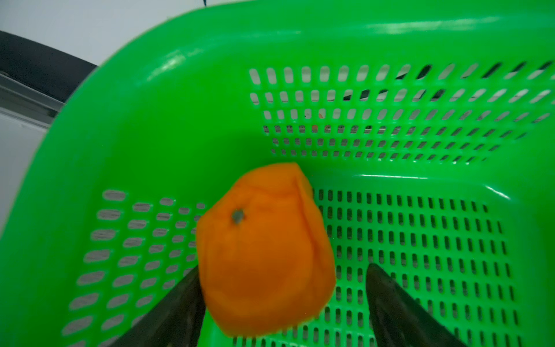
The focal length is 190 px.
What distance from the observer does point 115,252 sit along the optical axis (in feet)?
0.266

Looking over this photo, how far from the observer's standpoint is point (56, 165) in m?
0.064

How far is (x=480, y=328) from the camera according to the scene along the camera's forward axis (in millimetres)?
109

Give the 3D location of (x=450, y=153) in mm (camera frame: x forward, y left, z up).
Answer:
(111, -96, 7)

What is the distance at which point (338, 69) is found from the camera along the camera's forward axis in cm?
7.4

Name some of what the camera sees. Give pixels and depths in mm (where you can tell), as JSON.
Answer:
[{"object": "bare orange", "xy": [264, 249]}, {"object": "green basket", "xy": [150, 120], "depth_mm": 79}]

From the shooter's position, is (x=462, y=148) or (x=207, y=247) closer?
(x=207, y=247)

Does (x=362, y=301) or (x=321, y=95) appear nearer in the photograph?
(x=321, y=95)

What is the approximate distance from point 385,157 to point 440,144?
0.091 feet

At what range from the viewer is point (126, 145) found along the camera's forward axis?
3.05 inches

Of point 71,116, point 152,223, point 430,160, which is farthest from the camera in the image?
point 430,160

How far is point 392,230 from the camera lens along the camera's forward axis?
5.00 inches

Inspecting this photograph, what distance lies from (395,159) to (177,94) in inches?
4.87

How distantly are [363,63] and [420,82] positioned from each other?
0.025 m

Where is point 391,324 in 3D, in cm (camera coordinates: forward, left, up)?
(7.8, -4.4, -6.0)

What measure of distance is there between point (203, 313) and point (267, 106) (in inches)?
3.84

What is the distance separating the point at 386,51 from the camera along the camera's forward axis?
0.066m

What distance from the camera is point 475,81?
0.072 meters
